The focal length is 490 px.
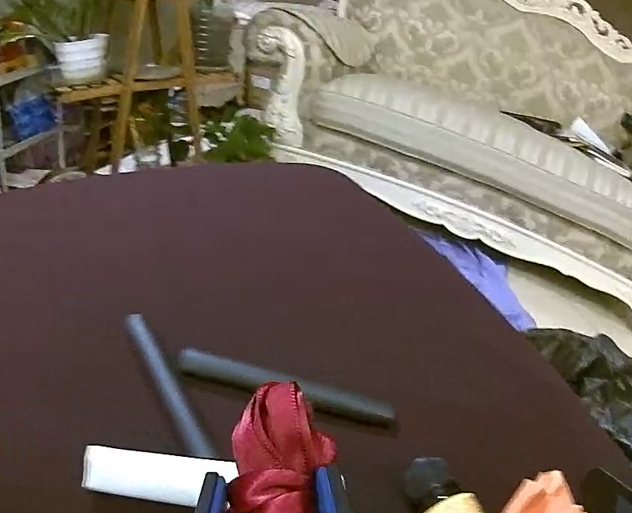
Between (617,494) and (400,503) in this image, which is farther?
(400,503)

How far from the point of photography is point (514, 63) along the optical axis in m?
1.903

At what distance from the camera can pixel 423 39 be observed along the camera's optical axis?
2008 millimetres

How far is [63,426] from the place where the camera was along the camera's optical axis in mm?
166

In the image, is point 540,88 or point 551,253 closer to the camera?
point 551,253

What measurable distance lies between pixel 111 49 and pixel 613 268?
5.752 ft

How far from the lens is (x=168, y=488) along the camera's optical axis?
0.144 metres

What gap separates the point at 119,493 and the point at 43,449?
0.138ft

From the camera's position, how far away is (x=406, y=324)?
0.265m

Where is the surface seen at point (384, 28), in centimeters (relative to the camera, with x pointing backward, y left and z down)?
(-205.9, -32.5, -107.1)

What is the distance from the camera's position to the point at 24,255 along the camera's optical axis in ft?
0.859

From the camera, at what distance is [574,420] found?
0.738ft

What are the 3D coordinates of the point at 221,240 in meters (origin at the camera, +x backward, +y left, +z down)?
(-0.306, 0.060, -0.011)

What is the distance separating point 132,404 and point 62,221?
0.577ft

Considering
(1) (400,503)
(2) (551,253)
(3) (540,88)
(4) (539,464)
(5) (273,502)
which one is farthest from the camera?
(3) (540,88)

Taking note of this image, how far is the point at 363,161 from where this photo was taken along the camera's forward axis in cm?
172.0

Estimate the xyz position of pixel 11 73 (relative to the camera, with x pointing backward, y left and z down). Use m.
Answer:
(-1.174, 0.867, -0.607)

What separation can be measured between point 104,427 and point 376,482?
0.111m

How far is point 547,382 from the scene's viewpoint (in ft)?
0.808

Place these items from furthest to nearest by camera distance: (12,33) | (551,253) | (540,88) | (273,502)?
(540,88)
(551,253)
(12,33)
(273,502)

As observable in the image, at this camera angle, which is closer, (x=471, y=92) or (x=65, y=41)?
(x=65, y=41)

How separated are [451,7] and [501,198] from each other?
1018mm

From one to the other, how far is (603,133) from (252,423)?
223.6 cm
